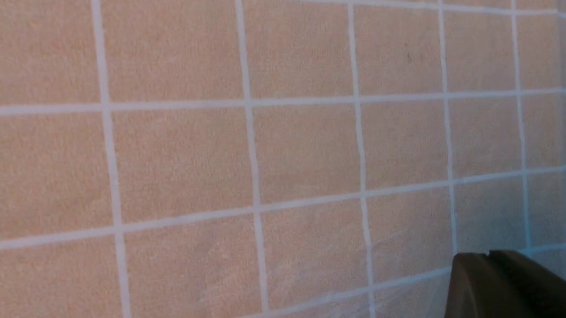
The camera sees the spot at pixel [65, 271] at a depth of 15.5 centimeters.
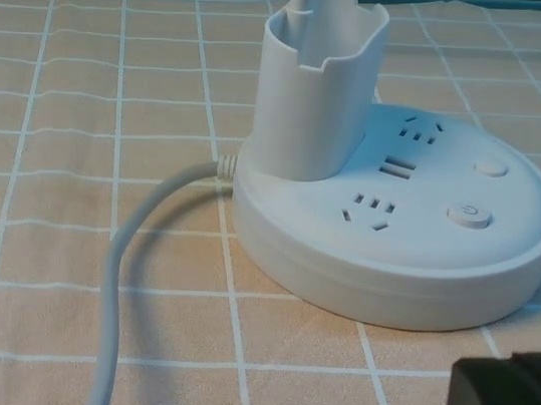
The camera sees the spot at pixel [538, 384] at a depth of 11.1 centimeters.
